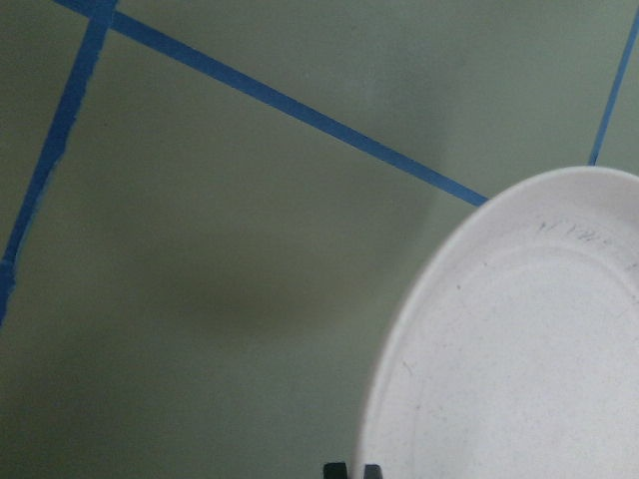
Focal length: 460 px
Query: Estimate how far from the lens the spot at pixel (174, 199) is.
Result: 264 millimetres
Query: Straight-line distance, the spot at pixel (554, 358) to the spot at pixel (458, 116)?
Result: 200 millimetres
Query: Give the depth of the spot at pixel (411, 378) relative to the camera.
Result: 175 millimetres
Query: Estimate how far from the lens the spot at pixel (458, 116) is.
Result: 342 millimetres
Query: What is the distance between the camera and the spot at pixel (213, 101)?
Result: 266 millimetres
